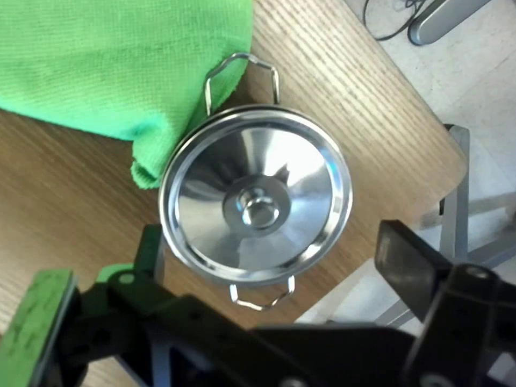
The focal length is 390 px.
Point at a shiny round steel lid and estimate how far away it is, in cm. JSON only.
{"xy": [256, 187], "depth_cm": 18.2}
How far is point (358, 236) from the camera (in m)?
0.245
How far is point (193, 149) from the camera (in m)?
0.178
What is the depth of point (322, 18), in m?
0.203
